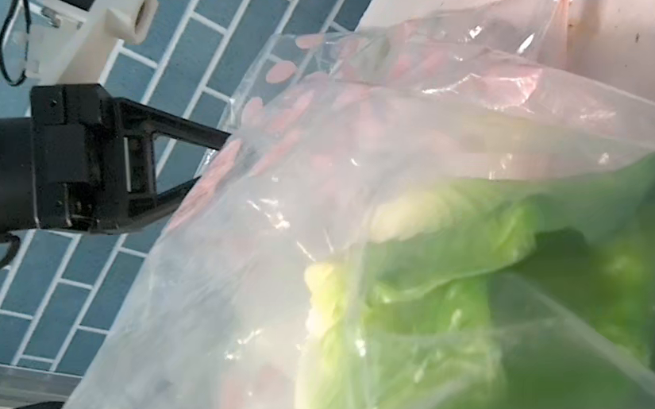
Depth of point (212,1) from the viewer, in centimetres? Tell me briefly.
From the viewpoint of this photo, point (212,1) is 56.4 centimetres away.
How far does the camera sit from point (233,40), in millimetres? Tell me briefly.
Point (233,40) has a depth from the camera of 587 millimetres.
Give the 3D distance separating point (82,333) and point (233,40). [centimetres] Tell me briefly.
A string stretched from point (82,333) to point (233,40) would measure 40.7 centimetres.
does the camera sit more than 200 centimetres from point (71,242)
Nope.
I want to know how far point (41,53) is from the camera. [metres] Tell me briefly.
Seen from the camera, point (41,53) lies at a depth of 0.302 metres.
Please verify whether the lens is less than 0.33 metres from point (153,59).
Nope.
